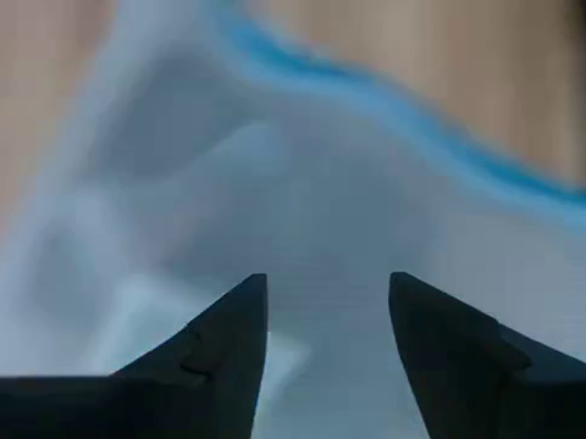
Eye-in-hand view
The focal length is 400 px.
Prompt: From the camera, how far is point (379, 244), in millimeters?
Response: It's about 197 mm away.

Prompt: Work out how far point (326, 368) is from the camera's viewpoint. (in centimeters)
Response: It's about 19.7 cm away.

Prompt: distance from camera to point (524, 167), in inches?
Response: It's about 7.8 in away.

